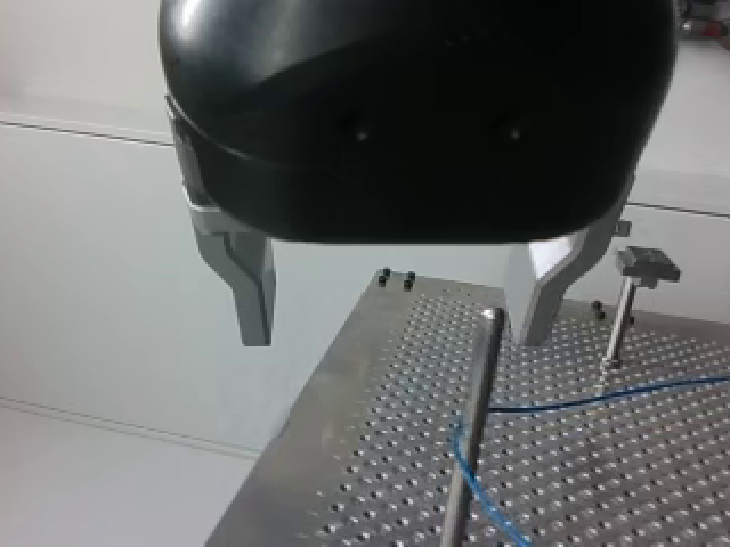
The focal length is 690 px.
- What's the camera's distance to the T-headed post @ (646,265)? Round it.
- 0.6 m
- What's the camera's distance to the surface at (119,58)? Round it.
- 1.6 m
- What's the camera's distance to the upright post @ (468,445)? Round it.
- 0.3 m
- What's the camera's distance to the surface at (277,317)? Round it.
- 1.4 m
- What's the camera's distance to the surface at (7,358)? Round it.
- 1.6 m
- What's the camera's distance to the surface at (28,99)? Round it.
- 1.6 m
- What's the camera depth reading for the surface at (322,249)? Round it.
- 1.3 m
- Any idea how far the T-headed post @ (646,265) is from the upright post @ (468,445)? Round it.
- 0.3 m
